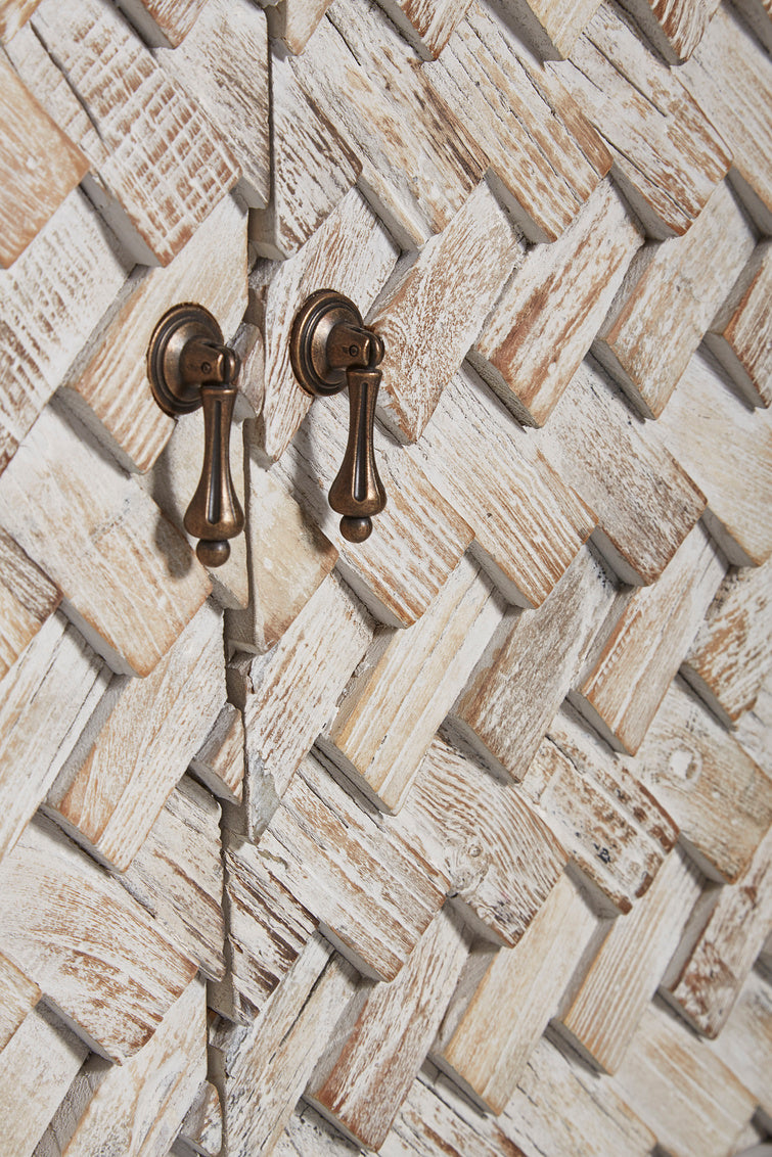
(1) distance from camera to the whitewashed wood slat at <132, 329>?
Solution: about 44.9 centimeters
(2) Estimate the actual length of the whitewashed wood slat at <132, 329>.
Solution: about 7.6 centimeters
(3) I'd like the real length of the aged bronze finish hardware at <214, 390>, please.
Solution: about 7.2 centimeters
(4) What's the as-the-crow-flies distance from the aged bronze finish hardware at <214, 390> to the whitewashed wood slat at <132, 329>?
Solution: about 3.1 centimeters
